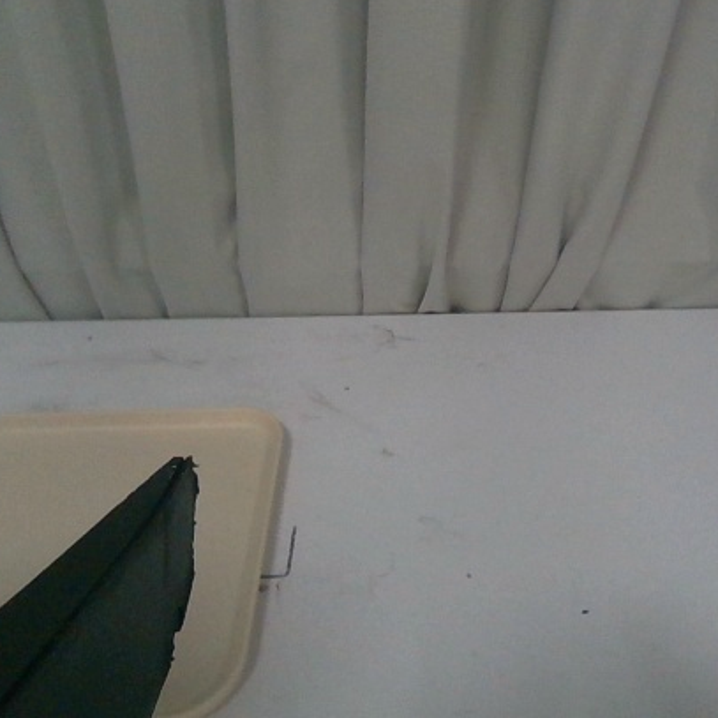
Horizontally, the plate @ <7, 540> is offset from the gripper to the left.
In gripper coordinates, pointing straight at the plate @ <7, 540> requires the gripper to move down.
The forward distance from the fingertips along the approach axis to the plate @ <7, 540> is 21.2 centimetres.
